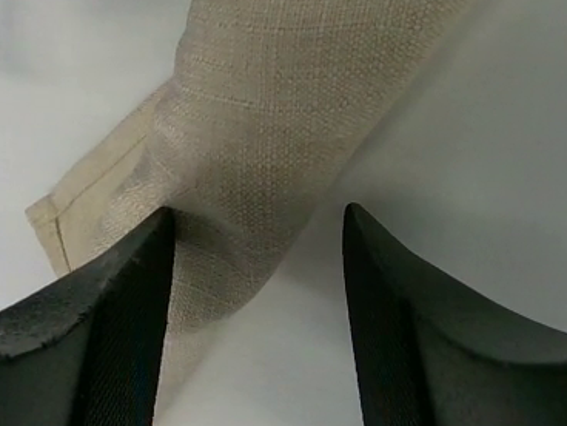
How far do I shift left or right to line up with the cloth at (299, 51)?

right by 0.9 centimeters

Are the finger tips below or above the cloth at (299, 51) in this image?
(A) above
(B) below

(B) below

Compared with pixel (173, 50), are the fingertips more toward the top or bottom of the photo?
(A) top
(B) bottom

(B) bottom

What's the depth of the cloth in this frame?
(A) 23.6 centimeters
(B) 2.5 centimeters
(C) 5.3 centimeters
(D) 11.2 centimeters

(D) 11.2 centimeters

